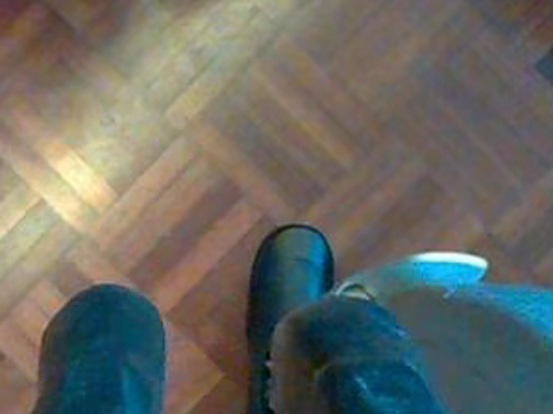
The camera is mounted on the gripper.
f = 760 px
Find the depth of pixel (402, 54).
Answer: 26.4 inches
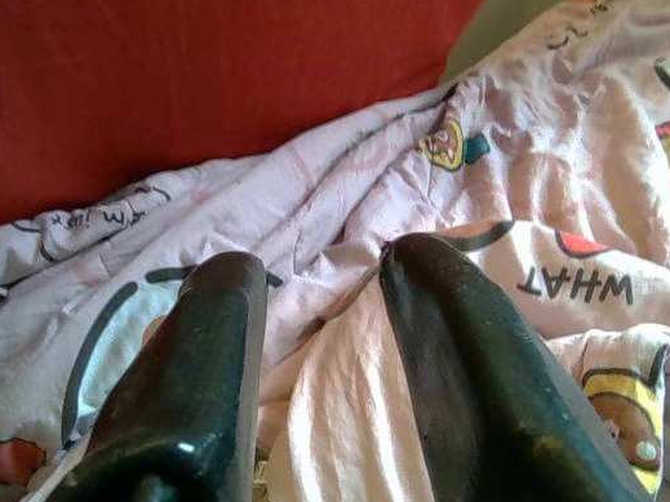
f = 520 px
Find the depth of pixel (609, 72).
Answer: 26.5 inches
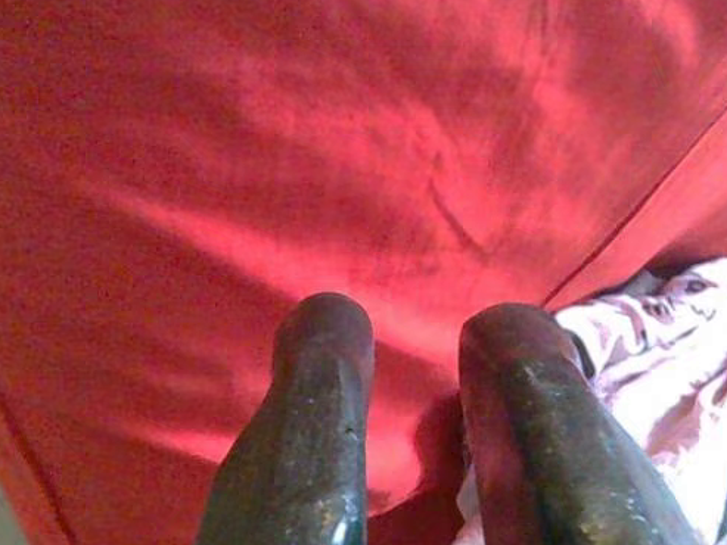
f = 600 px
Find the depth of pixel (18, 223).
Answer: 5.9 inches
